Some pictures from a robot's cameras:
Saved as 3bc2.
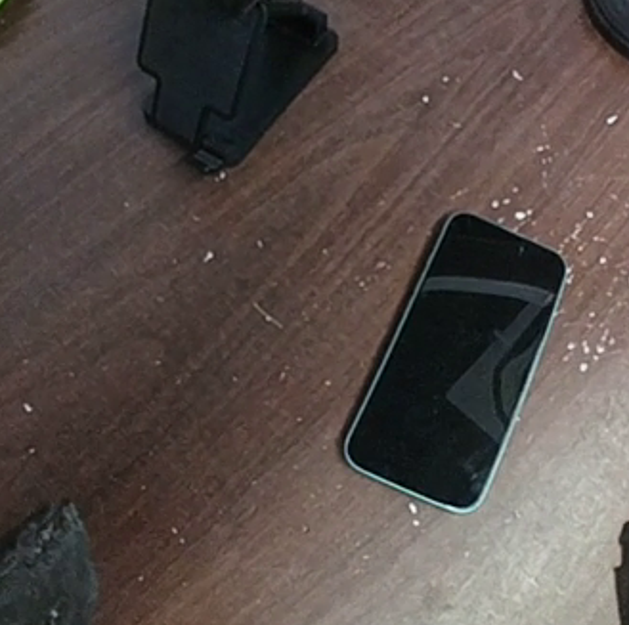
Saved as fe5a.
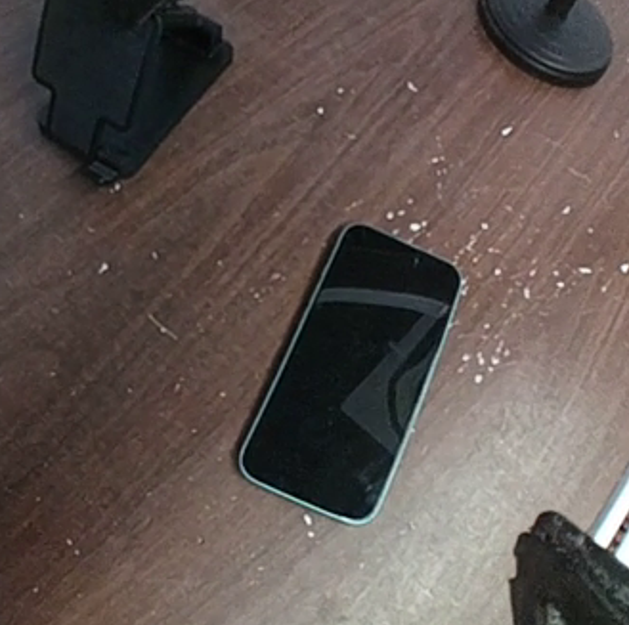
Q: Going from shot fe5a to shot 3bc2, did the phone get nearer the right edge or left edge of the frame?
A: right edge
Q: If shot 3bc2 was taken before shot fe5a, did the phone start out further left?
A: no
